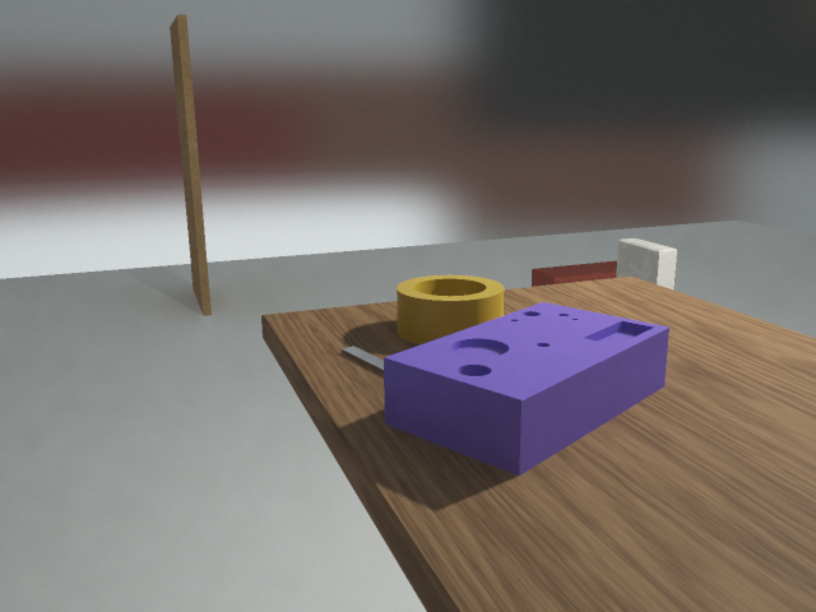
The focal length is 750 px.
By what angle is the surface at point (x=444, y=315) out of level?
Around 90 deg

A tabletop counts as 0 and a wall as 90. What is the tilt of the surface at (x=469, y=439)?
Around 90 deg

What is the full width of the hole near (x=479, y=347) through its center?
Around 1.8 inches

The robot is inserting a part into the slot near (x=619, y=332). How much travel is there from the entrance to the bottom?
Around 0.3 inches

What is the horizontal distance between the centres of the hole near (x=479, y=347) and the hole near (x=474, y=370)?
Around 2.0 inches

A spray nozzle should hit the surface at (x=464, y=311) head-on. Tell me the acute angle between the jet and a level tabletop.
Around 0 deg

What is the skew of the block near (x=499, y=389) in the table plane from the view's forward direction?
Around 43 deg

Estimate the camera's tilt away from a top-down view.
Around 75 deg

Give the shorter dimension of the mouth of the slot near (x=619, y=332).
Around 1.2 inches

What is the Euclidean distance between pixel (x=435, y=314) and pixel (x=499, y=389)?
Around 9.9 inches

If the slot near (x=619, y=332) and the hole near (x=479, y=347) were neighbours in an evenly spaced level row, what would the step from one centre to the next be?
Around 4.8 inches

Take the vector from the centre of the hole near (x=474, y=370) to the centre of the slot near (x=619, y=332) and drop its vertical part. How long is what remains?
Around 5.9 inches

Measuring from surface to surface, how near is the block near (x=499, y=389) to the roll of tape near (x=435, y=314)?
Around 2.4 inches

